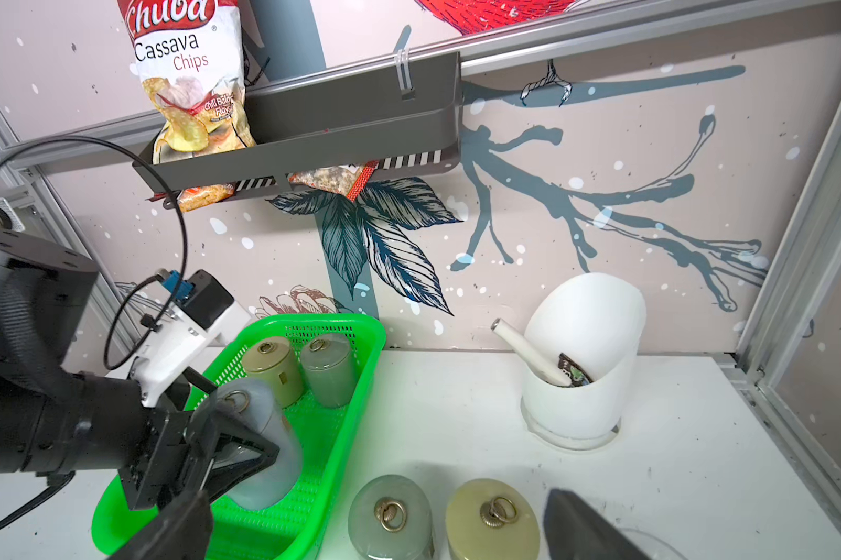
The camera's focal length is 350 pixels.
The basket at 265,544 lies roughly 40 cm from the fingertips.
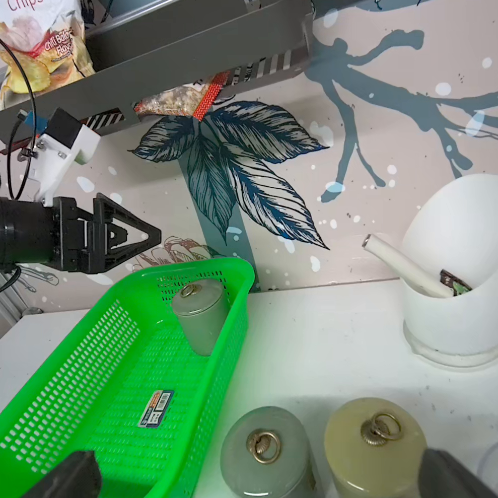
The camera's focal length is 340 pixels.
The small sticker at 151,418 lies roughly 41 cm from the fingertips.
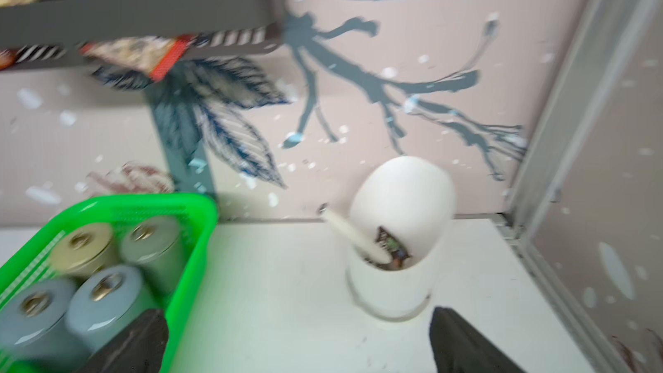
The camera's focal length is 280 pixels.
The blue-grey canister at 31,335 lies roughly 38 cm from the fingertips.
